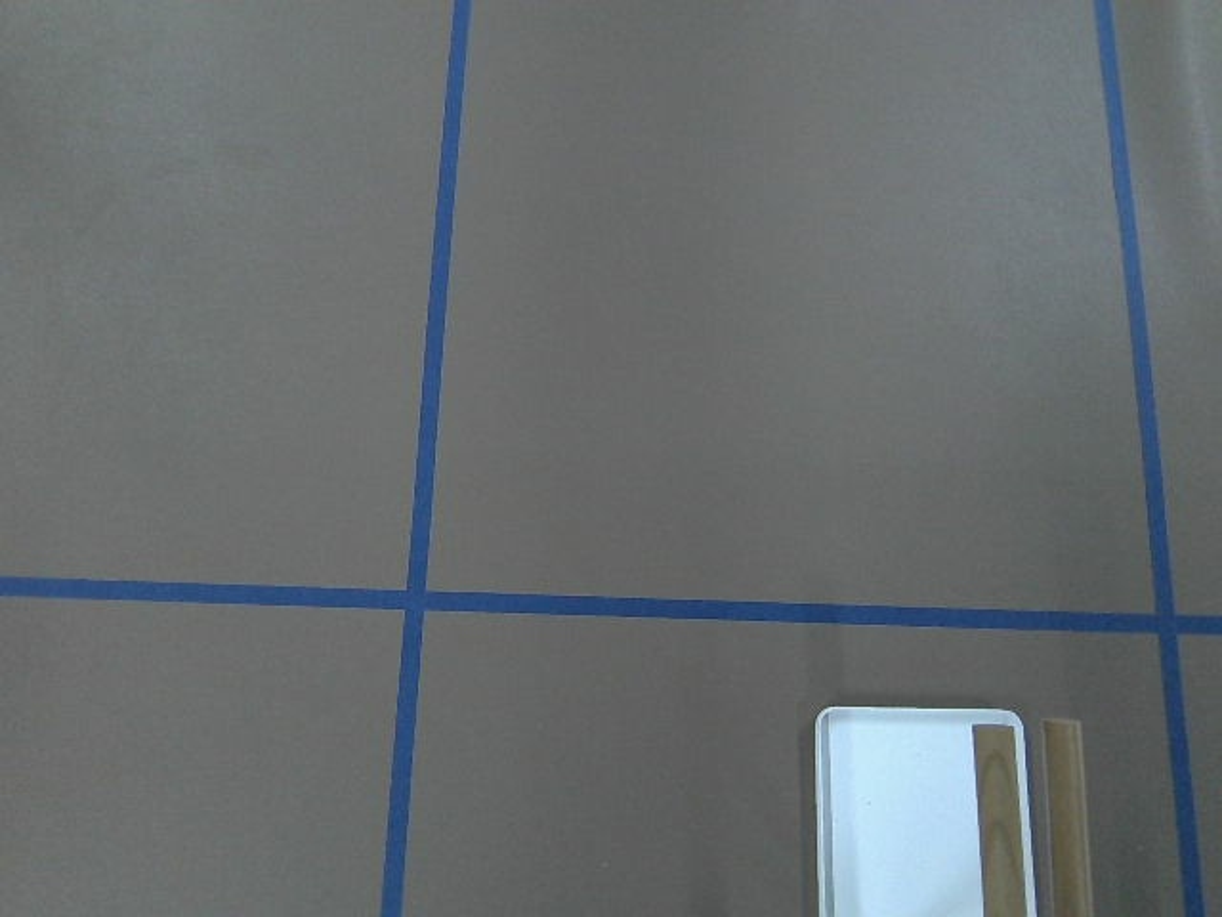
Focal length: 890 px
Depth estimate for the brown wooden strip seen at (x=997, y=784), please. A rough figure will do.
325 millimetres.
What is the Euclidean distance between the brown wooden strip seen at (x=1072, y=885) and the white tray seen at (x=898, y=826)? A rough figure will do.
108 millimetres.
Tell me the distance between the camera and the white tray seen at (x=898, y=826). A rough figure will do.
448 millimetres.
